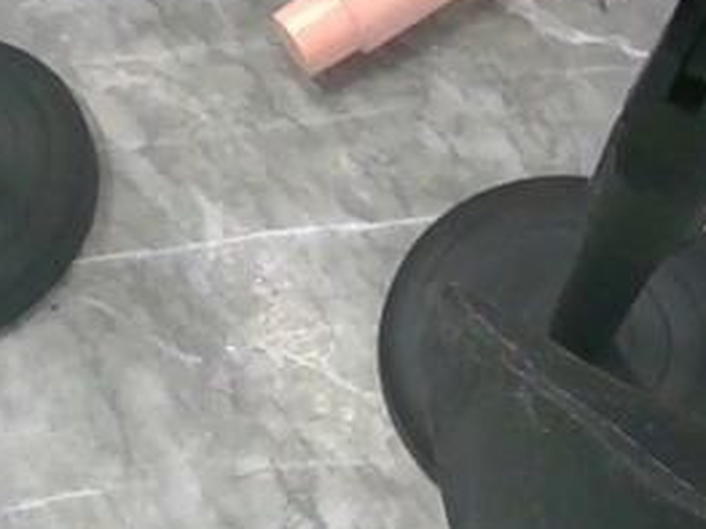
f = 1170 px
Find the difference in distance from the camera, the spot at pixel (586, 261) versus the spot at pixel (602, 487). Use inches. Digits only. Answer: 7.7
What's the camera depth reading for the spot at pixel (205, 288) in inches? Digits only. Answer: 14.8
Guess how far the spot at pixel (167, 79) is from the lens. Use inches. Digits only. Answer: 15.9
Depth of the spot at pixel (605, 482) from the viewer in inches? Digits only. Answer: 3.7
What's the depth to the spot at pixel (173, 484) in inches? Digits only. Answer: 13.9
